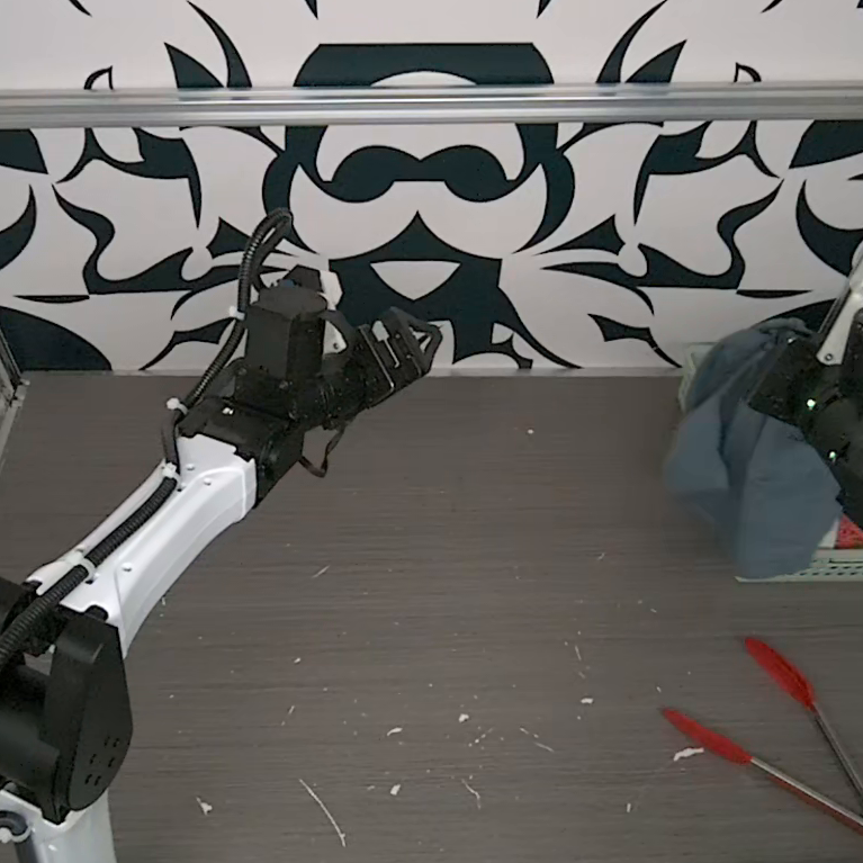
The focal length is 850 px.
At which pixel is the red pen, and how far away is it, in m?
(787, 675), 0.927 m
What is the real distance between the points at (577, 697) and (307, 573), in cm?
33.9
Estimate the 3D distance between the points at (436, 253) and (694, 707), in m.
0.636
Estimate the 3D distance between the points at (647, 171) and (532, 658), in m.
0.605
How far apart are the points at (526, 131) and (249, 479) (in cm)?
61.7
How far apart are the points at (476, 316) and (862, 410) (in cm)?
69.8
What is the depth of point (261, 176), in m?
1.045
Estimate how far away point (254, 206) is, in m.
1.077
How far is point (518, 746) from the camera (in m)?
0.895
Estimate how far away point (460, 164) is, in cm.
103.2
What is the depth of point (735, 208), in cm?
108.0
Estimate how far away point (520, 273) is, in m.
1.160
